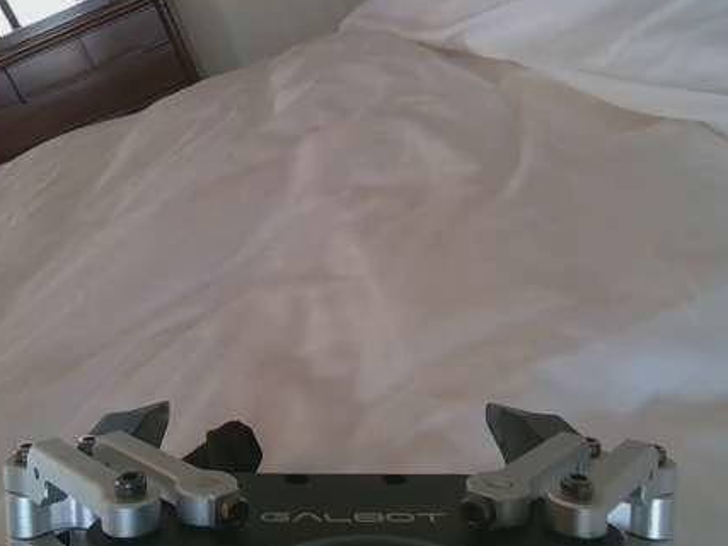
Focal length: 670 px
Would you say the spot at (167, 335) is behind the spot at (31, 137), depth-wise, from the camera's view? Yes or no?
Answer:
no
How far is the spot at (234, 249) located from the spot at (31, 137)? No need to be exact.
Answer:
Close to 270 cm.
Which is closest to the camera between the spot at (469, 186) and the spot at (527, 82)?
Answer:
The spot at (469, 186) is nearer.
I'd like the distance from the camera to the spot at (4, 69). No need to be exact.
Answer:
Maybe 268 cm.
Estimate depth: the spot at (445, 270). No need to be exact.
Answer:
It's 38 cm away.
